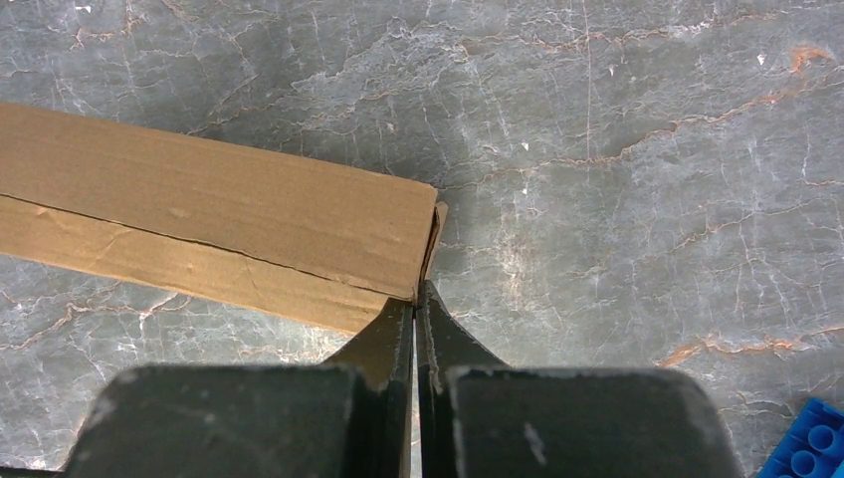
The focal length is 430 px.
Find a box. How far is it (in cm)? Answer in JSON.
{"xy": [291, 236], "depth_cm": 13.4}
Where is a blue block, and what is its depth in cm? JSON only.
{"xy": [807, 457], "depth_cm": 22.2}
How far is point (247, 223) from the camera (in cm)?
13.6
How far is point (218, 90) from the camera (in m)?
0.240
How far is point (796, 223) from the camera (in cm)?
22.2
